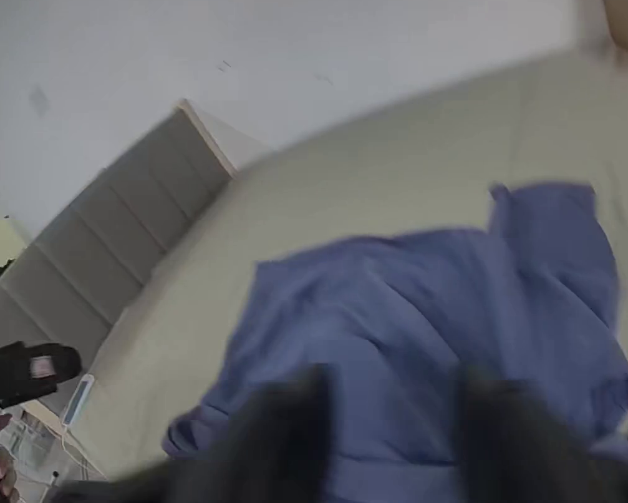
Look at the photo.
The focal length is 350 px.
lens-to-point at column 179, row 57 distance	1.207 metres
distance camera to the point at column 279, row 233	0.818 metres
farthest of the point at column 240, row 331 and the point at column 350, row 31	The point at column 350, row 31
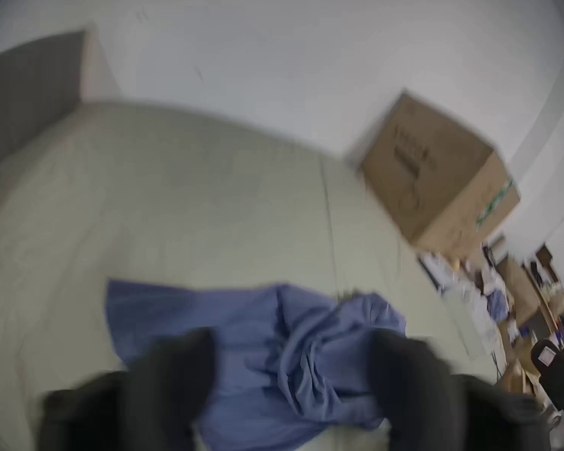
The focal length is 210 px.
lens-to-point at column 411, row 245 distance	0.724 metres
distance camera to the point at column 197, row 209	0.428 metres
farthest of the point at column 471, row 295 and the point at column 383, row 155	The point at column 383, row 155
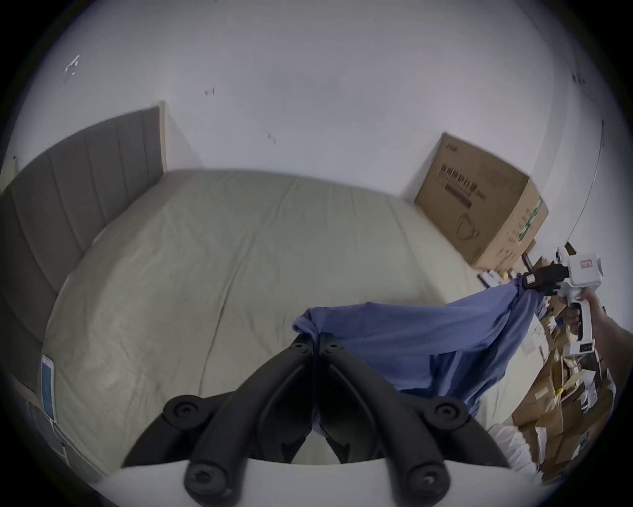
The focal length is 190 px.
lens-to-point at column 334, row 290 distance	0.411 metres
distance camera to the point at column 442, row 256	0.650 metres
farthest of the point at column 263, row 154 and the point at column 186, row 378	The point at column 263, row 154
